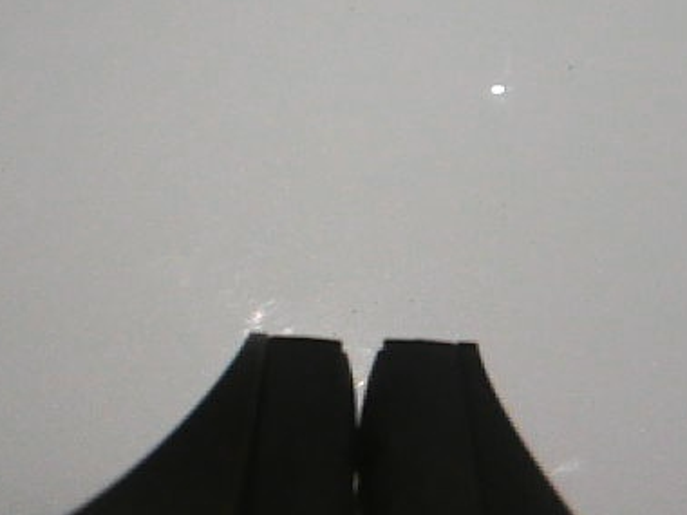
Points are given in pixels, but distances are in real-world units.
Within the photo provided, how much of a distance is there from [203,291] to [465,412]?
15.19 inches

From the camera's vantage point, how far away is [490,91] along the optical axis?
0.584 m

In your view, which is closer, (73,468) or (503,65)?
(73,468)

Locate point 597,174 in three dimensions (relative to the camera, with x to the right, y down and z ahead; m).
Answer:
(0.152, -0.050, 0.524)

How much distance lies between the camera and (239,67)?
61.8cm

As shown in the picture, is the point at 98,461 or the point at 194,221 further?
the point at 194,221

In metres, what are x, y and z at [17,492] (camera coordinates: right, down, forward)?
(-0.143, 0.103, 0.404)

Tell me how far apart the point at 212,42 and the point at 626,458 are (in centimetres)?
41.0

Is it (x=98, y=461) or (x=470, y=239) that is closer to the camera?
(x=98, y=461)

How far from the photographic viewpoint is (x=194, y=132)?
1.870ft

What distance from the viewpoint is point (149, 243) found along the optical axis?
504 millimetres

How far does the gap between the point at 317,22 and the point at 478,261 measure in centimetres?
26.4

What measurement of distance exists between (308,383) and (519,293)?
1.221 feet

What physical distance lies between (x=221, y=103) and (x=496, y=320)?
0.250 meters

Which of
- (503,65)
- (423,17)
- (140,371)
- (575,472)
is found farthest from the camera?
(423,17)

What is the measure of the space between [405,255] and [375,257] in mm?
17

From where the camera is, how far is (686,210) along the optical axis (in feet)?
1.638

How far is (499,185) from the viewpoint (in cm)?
52.1

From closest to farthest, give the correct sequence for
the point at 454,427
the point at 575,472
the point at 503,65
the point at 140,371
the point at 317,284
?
the point at 454,427 < the point at 575,472 < the point at 140,371 < the point at 317,284 < the point at 503,65

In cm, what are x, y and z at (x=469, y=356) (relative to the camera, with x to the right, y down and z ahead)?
(1.6, 1.3, 11.4)

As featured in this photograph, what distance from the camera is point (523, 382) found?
42.7 cm

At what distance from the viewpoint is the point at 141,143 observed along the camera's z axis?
565 millimetres

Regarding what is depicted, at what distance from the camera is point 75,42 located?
64.8 centimetres
